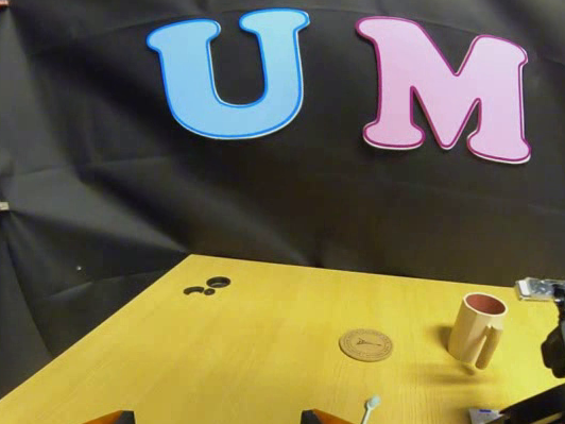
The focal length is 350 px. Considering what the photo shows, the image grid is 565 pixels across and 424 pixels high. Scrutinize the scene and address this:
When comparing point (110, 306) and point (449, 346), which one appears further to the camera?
point (110, 306)

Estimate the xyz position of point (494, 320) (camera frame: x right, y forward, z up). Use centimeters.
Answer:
(32.7, 41.4, -16.1)

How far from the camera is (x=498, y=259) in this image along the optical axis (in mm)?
659

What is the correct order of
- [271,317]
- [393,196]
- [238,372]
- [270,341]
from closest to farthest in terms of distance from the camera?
[238,372], [270,341], [271,317], [393,196]

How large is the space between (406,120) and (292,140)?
0.756 feet

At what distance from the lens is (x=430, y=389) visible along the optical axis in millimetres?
384

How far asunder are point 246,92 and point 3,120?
1.901 feet

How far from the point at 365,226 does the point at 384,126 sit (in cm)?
24.1

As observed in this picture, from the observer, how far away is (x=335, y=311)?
0.602m

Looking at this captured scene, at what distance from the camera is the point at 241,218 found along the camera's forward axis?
29.73 inches

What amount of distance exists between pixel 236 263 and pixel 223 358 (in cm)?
37.7

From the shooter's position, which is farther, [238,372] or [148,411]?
[238,372]

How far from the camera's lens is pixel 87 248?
0.707m

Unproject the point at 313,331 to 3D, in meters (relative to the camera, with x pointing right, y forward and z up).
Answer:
(0.058, 0.536, -0.223)

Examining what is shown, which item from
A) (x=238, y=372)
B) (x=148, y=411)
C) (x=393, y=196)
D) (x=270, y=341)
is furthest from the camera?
(x=393, y=196)

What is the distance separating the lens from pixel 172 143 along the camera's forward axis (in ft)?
2.288

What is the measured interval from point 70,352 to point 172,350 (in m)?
0.172

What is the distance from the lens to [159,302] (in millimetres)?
607

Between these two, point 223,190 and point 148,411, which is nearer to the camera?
point 148,411

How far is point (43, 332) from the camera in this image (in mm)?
646

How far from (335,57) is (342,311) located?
0.546 metres

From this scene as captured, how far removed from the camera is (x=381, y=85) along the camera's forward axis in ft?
1.950

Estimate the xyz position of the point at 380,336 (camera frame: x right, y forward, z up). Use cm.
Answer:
(17.5, 52.5, -22.9)
